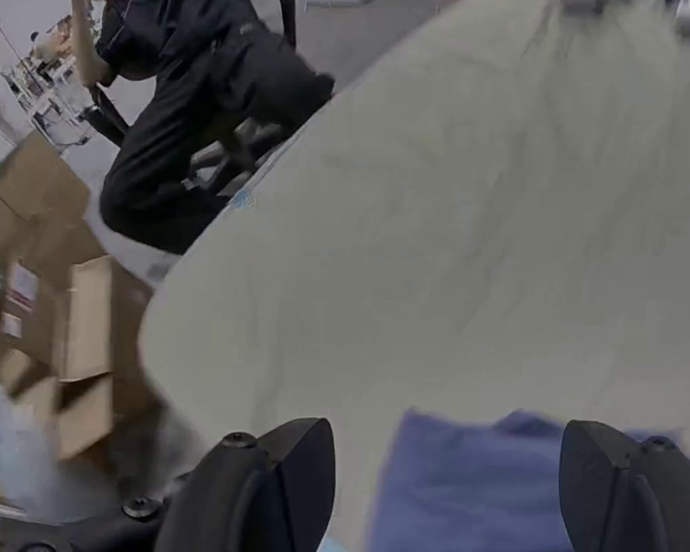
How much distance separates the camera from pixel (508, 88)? about 16.3 in
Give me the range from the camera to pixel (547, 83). about 15.6 in
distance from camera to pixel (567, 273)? about 10.9 in
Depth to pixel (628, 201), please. about 11.2 in
